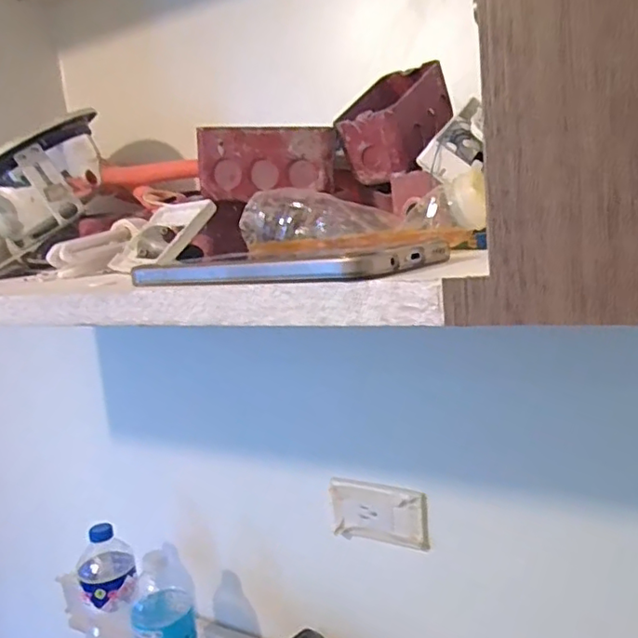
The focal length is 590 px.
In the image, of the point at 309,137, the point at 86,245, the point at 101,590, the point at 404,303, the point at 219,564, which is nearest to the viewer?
the point at 404,303

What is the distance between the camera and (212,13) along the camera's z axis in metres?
0.843

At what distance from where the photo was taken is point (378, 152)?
428mm

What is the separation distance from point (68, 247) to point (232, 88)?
1.583 ft

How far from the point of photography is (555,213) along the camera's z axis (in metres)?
0.197

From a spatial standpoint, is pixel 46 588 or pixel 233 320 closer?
pixel 233 320

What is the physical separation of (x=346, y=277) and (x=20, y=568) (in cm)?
162.9

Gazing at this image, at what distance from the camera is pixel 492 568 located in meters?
0.846

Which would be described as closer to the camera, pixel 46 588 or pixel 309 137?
pixel 309 137

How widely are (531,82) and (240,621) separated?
0.874m

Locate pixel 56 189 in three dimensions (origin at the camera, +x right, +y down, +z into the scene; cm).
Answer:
(-26.4, -13.1, 59.5)

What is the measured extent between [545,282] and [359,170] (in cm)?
26.3

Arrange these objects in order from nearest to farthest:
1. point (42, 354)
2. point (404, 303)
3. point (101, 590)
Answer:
point (404, 303), point (101, 590), point (42, 354)

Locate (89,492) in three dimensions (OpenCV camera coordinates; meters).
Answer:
(-0.608, 0.460, 1.566)

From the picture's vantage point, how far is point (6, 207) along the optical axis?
2.087 feet

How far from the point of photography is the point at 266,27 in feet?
2.781

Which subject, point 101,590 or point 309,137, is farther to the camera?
point 101,590

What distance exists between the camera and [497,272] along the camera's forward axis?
0.691ft

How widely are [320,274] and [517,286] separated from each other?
84mm

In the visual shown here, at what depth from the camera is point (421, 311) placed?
23.1 centimetres

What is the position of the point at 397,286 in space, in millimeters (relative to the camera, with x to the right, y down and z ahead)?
(31, -13, 235)

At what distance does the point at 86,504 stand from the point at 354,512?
3.640ft

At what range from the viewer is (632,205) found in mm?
186
